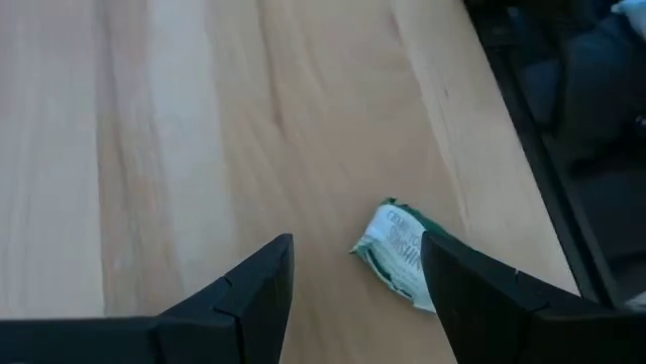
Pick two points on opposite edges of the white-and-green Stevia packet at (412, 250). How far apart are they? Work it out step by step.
Physical size ≈ 3.3 cm
Opposite edges: (388, 285), (432, 221)
Size in the image = sqrt((432 - 388)^2 + (285 - 221)^2) = 78 px
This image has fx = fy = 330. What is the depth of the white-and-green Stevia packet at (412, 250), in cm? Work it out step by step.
Depth = focal length * physical size / size in the image = 330 * 3.3 / 78 = 14.0 cm
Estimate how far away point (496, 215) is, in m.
0.152
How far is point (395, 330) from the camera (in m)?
0.127
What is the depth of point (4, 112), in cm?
12.5
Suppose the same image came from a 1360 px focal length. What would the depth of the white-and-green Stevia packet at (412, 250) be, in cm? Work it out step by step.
Depth = focal length * physical size / size in the image = 1360 * 3.3 / 78 = 57.5 cm
